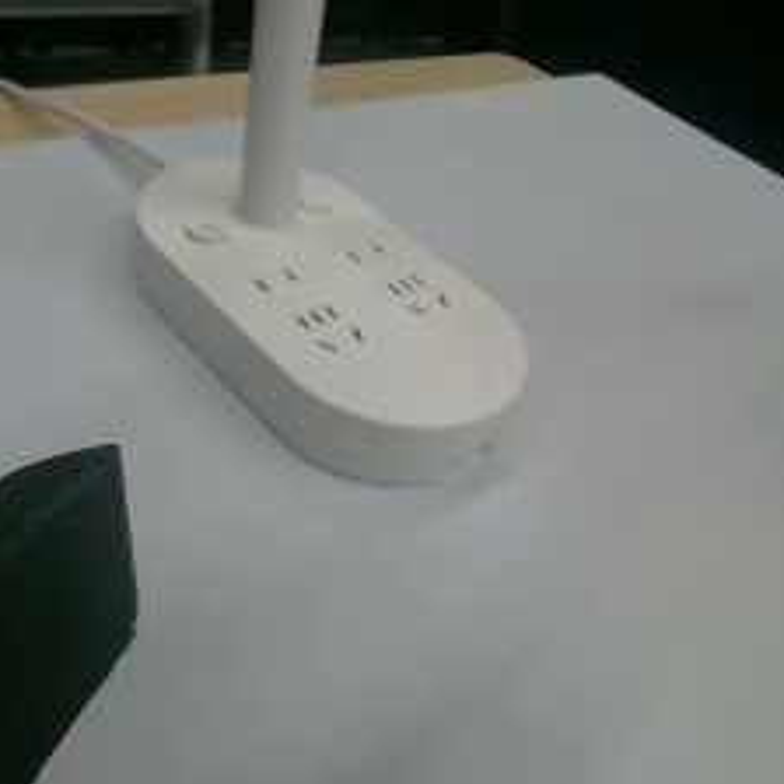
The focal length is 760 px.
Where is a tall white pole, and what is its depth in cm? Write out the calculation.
Location: (274, 106)
Edge pixels: (246, 110), (309, 114)
Size in pixels = √((309 − 246)² + (114 − 110)²) = 63 px
Physical size ≈ 2.2 cm
Depth = focal length × physical size ÷ size in pixels = 760 × 2.2 ÷ 63 = 26.5 cm
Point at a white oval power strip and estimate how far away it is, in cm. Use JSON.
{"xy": [337, 330], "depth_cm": 26.6}
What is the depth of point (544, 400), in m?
0.32
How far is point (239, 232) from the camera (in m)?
0.29
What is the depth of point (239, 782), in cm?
18.3
